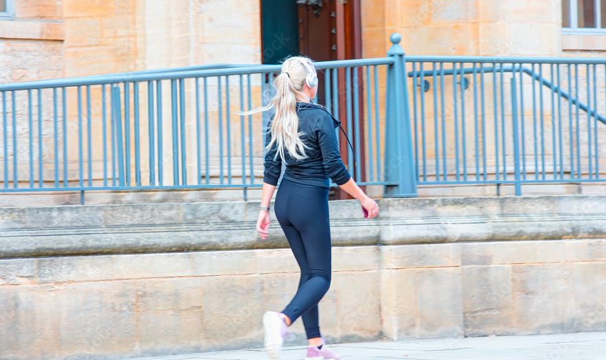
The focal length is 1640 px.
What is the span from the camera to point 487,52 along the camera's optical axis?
1693 cm

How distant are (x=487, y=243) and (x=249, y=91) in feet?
7.48

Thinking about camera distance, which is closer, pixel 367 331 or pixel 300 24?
pixel 367 331

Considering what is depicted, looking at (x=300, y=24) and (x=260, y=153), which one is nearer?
(x=260, y=153)

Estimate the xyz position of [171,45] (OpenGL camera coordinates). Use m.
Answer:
(-1.28, 1.31, -15.96)

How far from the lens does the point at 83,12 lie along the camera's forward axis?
1663 cm

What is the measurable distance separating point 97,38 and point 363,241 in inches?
198

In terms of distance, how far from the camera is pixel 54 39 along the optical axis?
16.6 meters

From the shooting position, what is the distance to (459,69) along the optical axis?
13.5 meters

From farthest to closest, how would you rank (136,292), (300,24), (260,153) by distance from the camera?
(300,24)
(260,153)
(136,292)

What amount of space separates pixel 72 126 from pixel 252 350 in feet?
7.02

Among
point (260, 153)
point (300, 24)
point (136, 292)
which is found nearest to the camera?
point (136, 292)

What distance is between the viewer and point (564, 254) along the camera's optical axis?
13.5 m

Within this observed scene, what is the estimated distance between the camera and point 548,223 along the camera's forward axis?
13.5 meters

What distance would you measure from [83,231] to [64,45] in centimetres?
541

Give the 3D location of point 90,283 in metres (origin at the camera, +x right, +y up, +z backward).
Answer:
(-1.49, -0.73, -11.49)

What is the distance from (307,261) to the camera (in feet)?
32.7

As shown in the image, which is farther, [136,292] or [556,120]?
[556,120]

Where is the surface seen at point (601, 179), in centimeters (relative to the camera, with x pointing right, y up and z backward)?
(260, 0, -1430)

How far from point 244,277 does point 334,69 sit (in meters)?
1.90

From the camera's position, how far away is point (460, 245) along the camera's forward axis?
12.9 meters

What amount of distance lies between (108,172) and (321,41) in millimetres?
6692

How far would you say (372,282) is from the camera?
12690 millimetres
